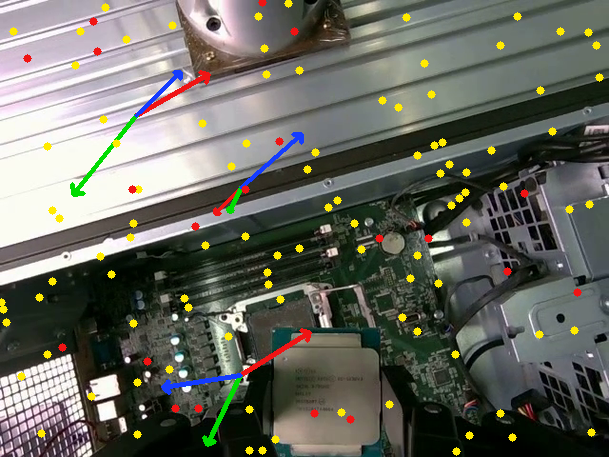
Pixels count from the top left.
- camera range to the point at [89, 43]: 39 centimetres
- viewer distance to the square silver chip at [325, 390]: 14 centimetres
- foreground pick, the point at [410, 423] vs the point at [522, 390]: the point at [410, 423]
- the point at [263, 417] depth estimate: 12 centimetres
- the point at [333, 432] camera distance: 14 centimetres
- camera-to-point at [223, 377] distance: 33 centimetres
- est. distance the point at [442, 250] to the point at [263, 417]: 27 centimetres
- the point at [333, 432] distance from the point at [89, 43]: 43 centimetres
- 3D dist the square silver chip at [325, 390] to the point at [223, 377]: 21 centimetres
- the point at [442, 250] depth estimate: 35 centimetres
